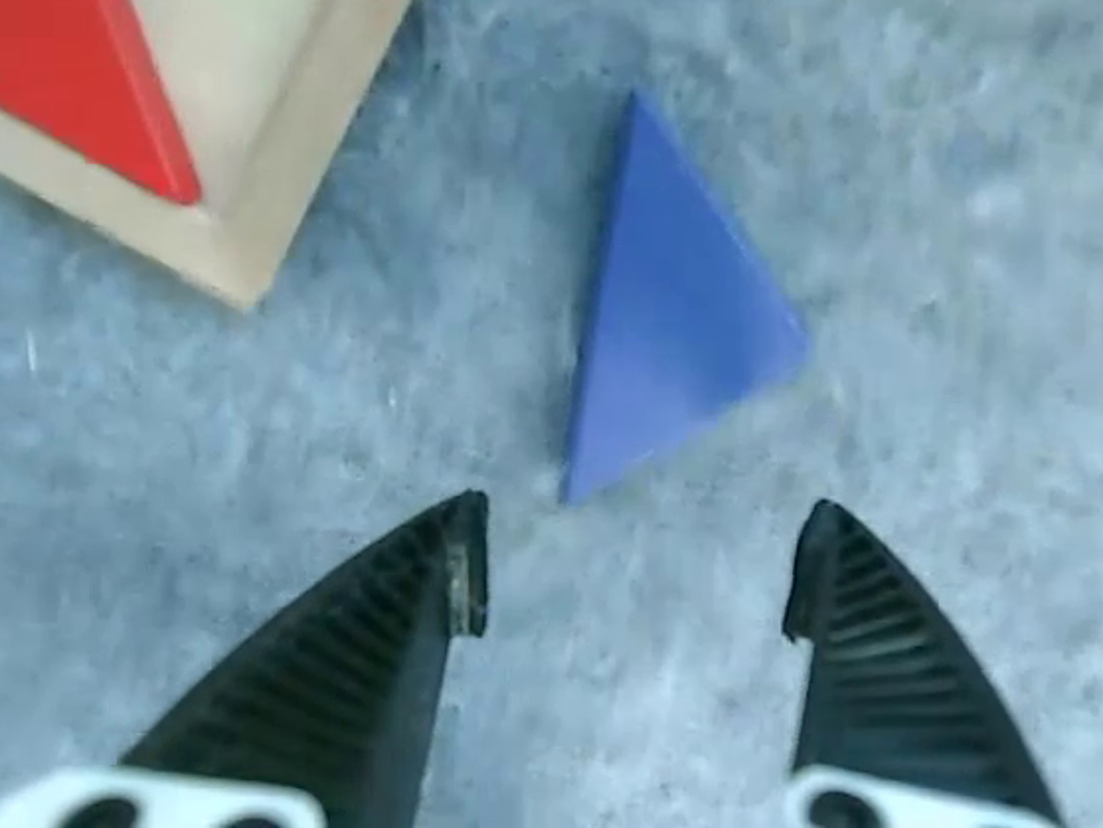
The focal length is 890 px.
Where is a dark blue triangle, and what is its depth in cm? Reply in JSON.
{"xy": [677, 305], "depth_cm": 13.9}
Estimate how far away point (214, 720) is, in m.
0.083
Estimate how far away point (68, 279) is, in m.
0.144
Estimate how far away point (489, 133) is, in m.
0.138
